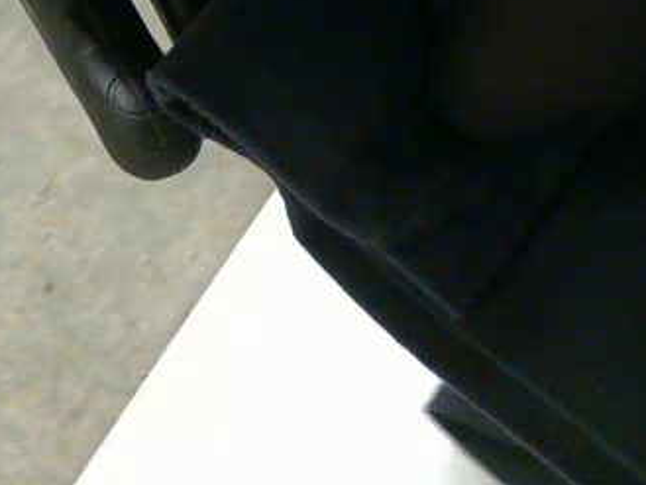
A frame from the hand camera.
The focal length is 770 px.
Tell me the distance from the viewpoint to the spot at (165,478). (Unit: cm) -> 47.1
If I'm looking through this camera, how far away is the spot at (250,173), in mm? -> 618
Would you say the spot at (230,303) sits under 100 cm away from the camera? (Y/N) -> Y.
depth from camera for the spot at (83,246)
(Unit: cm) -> 57.6
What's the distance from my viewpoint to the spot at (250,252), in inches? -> 23.1
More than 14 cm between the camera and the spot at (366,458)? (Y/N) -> Y.
